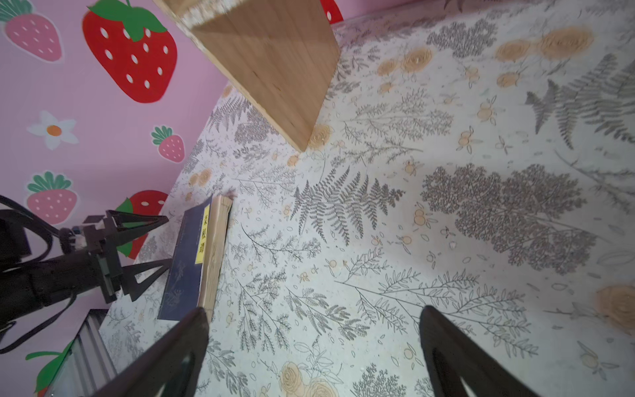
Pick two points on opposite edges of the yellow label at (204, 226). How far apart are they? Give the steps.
True span ≈ 9.5 cm
Edges: (198, 263), (208, 204)
Span in pixels = sqrt((208 - 198)^2 + (263 - 204)^2) = 60 px
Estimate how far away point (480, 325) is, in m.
0.184
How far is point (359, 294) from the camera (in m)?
0.240
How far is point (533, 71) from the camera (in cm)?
23.6
